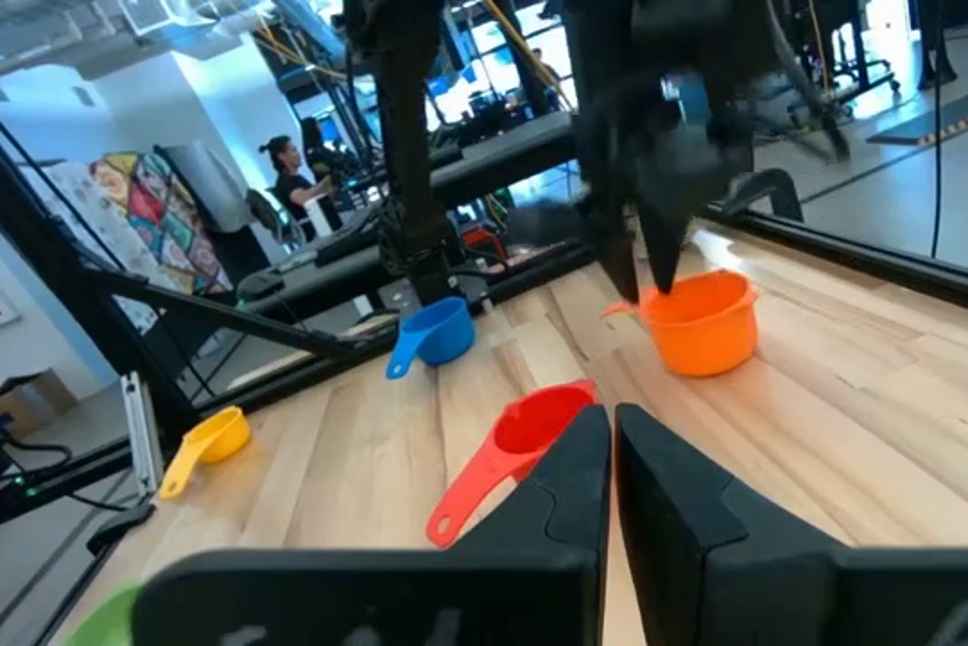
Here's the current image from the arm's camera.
(1) With x increasing rightward in the image, would sorting the list [the yellow measuring cup at (216, 438), the blue measuring cup at (434, 332)] by ascending x leave it unchanged?
Options: no | yes
Solution: yes
(2) First claim: the orange cup at (698, 338) is closer to the camera than the yellow measuring cup at (216, 438). Second claim: the yellow measuring cup at (216, 438) is closer to the camera than the orange cup at (698, 338). Which should be rejected, the second claim or the first claim?
Options: the second claim | the first claim
Solution: the second claim
(3) Were both items moved onto the same ray from the camera without changing their distances, which would be the occluder, the blue measuring cup at (434, 332) or the orange cup at (698, 338)?
Options: the blue measuring cup | the orange cup
Solution: the orange cup
(4) Sweeping your eyes across the image from right to left, which do you reach first, the orange cup at (698, 338) or the blue measuring cup at (434, 332)?
Options: the orange cup | the blue measuring cup
Solution: the orange cup
(5) In the camera view, does sliding the yellow measuring cup at (216, 438) toward the orange cup at (698, 338) mean moving it right or left?
Options: right | left
Solution: right
